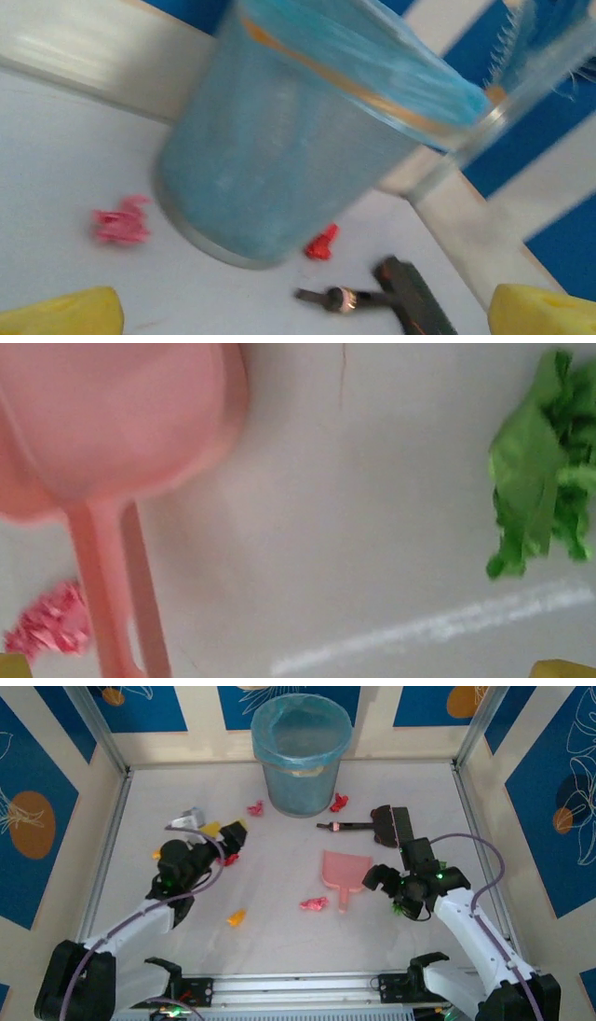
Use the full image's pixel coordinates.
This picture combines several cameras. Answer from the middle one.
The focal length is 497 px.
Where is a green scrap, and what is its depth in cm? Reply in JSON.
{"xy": [590, 459], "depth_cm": 12.5}
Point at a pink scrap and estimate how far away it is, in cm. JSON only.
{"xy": [48, 626], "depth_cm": 23.8}
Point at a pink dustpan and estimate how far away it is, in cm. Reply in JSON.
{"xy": [86, 402], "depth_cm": 21.3}
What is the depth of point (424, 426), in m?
0.161
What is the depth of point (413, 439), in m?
0.163
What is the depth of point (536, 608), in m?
0.161
